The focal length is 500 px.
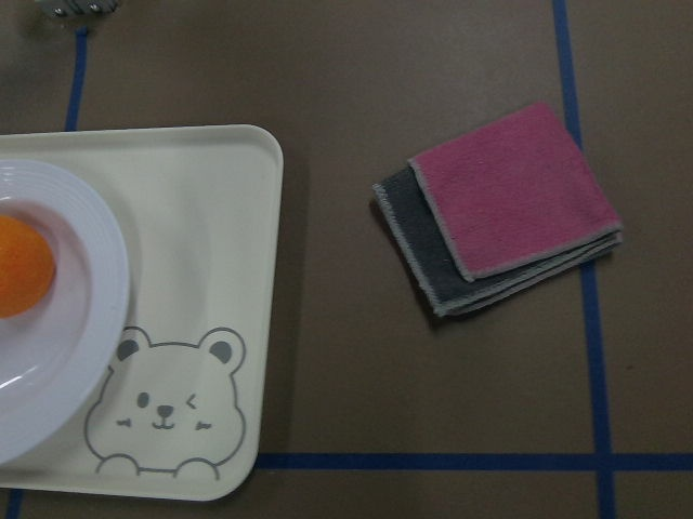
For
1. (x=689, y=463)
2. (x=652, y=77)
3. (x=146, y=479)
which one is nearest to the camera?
(x=689, y=463)

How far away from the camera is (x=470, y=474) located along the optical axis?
1.026 ft

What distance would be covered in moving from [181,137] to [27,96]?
15.2 centimetres

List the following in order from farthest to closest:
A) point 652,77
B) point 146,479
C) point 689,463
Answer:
point 652,77, point 146,479, point 689,463

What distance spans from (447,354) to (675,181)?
19.8 cm

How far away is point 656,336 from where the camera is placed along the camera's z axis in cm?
31.9

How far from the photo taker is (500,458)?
31.3cm

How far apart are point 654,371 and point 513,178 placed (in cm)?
15.2

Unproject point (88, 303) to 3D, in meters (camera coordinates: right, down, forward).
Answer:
(-0.190, 0.034, 0.367)

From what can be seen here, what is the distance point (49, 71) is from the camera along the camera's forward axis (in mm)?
427

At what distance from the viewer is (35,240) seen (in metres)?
0.37

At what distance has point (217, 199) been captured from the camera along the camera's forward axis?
37.7 cm

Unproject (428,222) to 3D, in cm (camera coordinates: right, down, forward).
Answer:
(5.6, -2.5, 34.5)

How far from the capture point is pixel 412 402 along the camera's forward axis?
327 millimetres

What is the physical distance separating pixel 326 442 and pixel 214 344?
10.2cm

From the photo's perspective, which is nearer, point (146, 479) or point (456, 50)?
point (146, 479)

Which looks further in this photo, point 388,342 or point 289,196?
point 289,196

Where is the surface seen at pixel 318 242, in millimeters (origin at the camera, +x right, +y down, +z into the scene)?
(-20, -11, 361)

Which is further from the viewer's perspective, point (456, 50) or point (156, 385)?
point (456, 50)

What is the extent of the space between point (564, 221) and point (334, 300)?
0.536 ft

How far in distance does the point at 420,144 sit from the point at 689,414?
0.813 ft

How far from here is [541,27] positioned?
0.38 metres

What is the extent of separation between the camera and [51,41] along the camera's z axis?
1.428 ft
